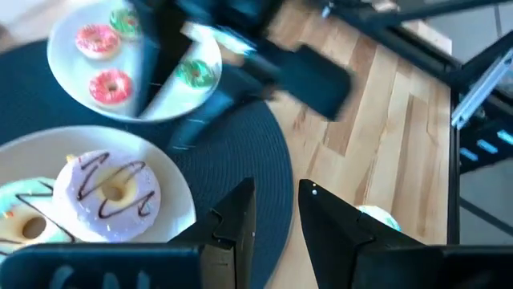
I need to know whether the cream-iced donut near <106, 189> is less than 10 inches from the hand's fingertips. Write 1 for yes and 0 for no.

1

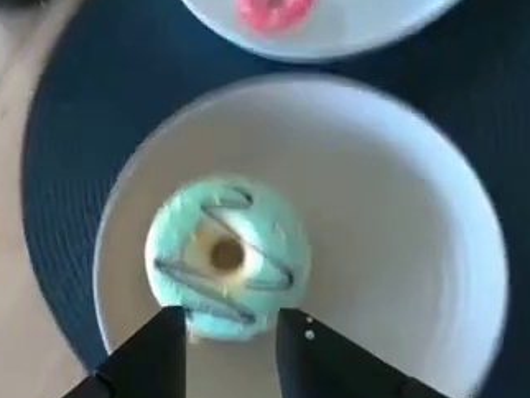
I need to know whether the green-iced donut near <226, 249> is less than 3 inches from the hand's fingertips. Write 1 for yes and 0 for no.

0

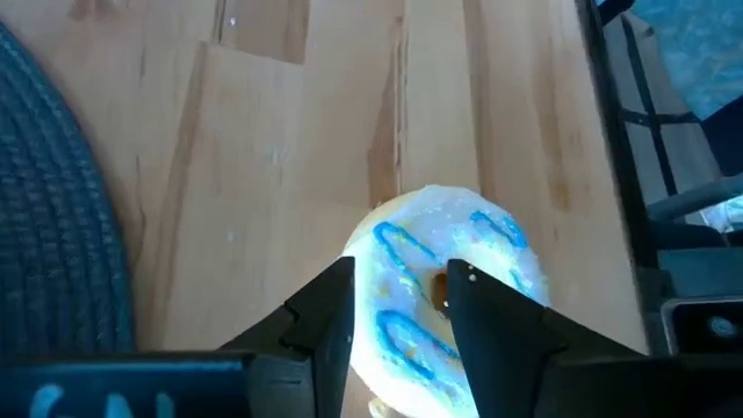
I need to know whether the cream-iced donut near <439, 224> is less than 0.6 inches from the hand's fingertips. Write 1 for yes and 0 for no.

0

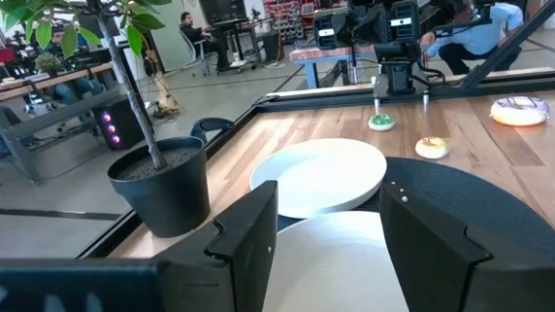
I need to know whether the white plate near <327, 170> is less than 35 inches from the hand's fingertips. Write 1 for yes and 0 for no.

1

